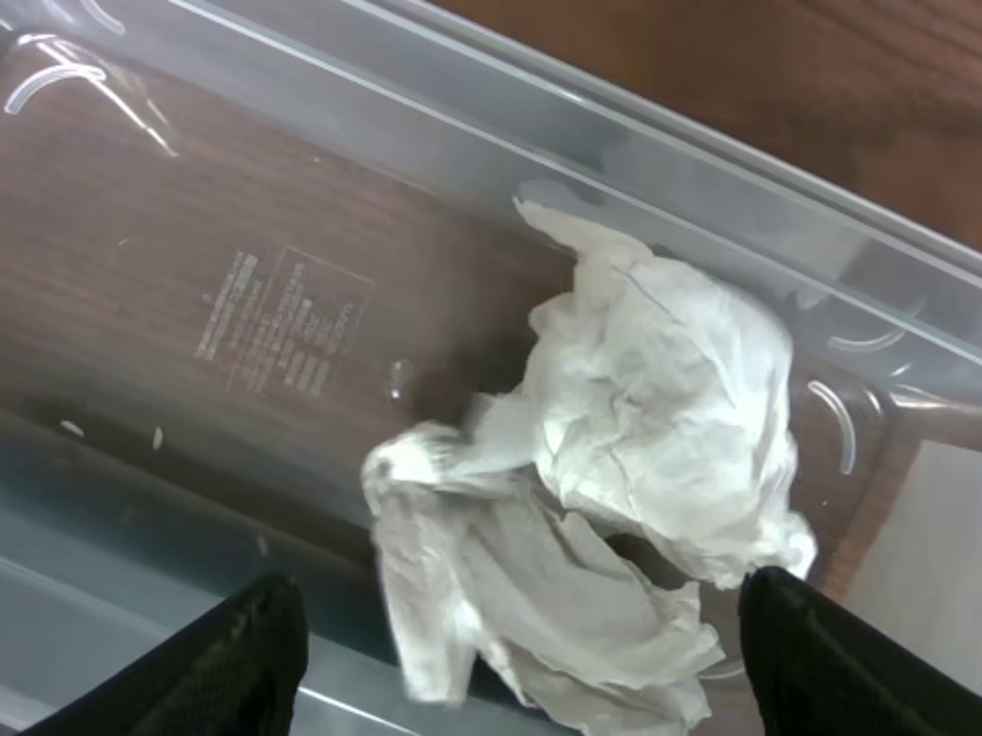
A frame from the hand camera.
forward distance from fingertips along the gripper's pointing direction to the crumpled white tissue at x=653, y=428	7.0 cm
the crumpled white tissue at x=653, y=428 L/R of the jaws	Right
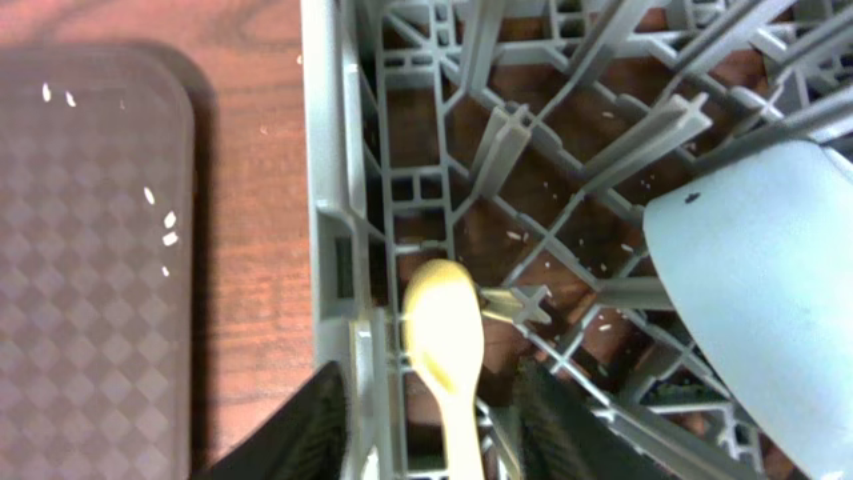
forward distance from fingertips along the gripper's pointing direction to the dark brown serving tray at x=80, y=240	12.3 cm
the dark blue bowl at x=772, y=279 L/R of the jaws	Right
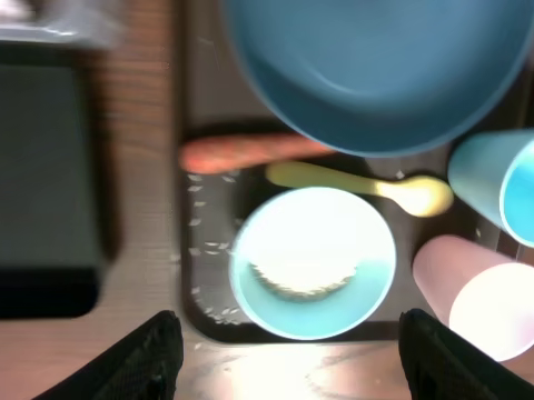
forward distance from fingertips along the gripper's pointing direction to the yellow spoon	20.0 cm
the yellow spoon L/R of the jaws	Right
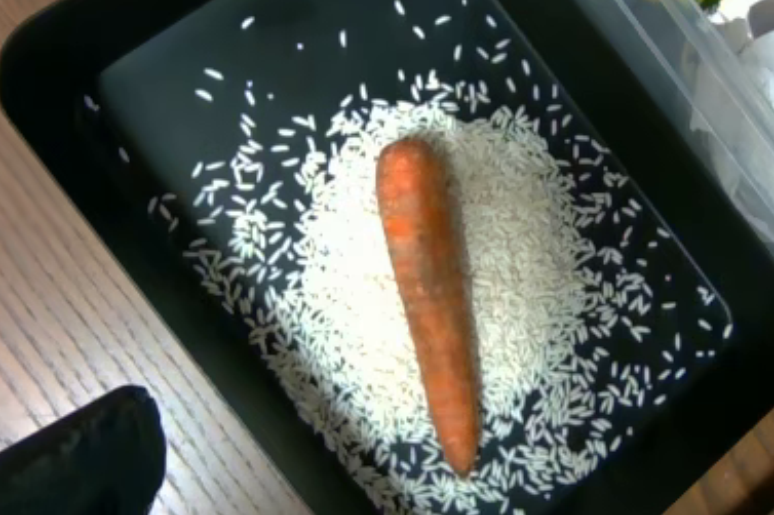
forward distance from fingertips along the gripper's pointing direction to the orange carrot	13.3 cm
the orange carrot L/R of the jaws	Left
